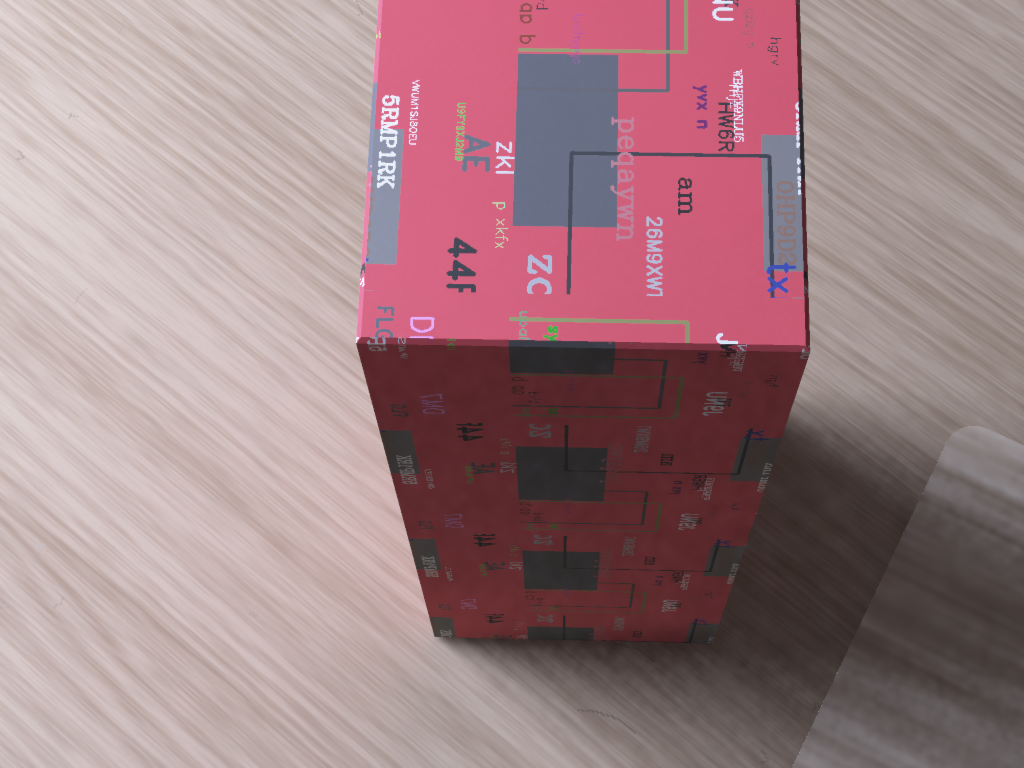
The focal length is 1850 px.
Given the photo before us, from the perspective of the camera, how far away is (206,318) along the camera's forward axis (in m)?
0.50

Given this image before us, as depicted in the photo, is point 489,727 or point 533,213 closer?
point 533,213

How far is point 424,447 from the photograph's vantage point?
13.11 inches

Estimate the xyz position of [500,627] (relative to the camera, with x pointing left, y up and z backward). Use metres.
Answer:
(0.003, -0.060, -0.458)

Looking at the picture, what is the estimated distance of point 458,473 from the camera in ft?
1.14

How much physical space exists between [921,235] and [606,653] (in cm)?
14.6

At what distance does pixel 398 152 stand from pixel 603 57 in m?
0.04

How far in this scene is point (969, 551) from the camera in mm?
475

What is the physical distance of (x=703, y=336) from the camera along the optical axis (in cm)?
28.6

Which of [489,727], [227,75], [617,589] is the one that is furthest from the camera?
[227,75]

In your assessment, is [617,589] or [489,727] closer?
[617,589]

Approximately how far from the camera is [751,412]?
12.25 inches

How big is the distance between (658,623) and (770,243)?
177 millimetres

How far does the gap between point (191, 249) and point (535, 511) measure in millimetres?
183

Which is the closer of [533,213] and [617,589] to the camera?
[533,213]

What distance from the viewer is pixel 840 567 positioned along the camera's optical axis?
1.558 feet

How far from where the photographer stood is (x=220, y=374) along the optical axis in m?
0.50

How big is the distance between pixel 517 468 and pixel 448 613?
0.370ft

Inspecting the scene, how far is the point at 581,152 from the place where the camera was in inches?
11.74

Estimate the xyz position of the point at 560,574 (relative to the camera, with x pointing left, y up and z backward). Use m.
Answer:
(-0.011, -0.042, -0.411)

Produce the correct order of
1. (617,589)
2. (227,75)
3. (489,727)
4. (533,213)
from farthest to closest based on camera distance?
(227,75), (489,727), (617,589), (533,213)

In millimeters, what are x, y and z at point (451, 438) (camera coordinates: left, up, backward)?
(11, -10, -328)

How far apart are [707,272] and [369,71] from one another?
0.858 ft
